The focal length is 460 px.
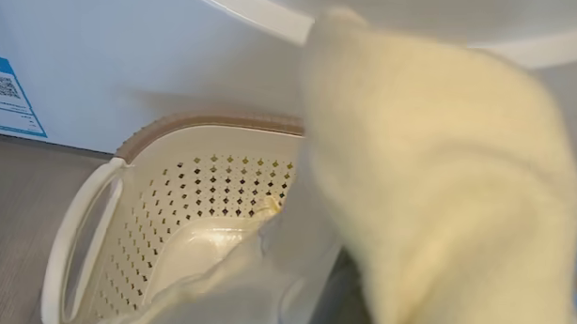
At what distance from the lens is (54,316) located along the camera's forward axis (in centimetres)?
29.0

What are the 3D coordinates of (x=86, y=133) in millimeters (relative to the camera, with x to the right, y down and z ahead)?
(-175, -26, 461)

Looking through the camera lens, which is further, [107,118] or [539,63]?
[107,118]

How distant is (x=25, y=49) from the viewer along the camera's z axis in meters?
0.37

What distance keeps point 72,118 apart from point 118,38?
132mm

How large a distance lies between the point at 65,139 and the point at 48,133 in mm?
14

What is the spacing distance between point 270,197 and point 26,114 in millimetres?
218

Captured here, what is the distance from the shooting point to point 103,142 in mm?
473

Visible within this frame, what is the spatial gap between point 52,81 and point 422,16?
0.939 ft

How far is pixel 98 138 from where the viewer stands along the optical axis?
1.533 feet

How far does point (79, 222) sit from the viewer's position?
0.31 m

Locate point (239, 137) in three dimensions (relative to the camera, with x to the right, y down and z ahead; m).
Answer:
(-0.037, -0.020, 0.390)

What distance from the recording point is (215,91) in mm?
371

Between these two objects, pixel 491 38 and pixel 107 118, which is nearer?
pixel 491 38

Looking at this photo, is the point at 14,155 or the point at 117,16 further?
the point at 14,155

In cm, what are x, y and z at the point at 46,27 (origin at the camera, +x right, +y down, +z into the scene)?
(-15.7, -9.0, 34.2)

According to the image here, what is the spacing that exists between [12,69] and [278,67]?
0.672ft

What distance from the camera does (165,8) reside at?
305 mm

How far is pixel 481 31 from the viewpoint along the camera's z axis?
0.28 m

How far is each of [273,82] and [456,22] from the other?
14.0cm

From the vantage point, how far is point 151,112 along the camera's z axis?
411 mm
